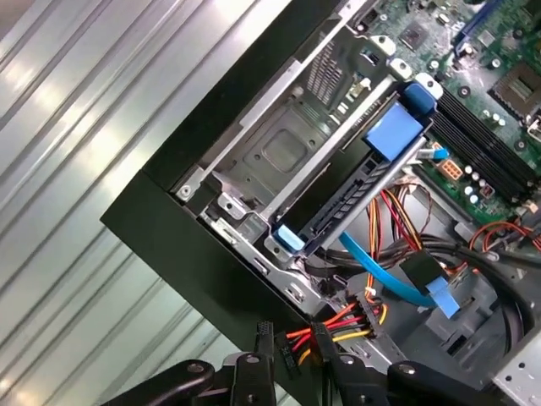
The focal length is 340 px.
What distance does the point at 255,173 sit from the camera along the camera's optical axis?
34.0 cm

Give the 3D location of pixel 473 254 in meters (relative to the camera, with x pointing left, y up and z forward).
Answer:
(-0.169, -0.039, 0.276)

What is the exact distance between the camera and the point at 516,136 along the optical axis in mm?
319

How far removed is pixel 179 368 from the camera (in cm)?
10.2

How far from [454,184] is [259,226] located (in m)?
0.23

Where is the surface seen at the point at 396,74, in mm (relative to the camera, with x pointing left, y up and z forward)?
(-69, 73, 183)

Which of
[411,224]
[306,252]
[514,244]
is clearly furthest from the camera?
[514,244]

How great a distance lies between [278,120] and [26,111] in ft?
0.87

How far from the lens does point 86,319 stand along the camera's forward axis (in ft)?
1.17

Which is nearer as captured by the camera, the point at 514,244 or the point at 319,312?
the point at 319,312

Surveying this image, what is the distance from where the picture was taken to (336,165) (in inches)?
7.47

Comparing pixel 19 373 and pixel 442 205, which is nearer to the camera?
pixel 442 205

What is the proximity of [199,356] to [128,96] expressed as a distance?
0.28m

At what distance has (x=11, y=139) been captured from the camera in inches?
13.70

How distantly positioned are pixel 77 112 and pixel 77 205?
99 millimetres

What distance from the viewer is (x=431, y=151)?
0.891 ft

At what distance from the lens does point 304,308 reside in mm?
178
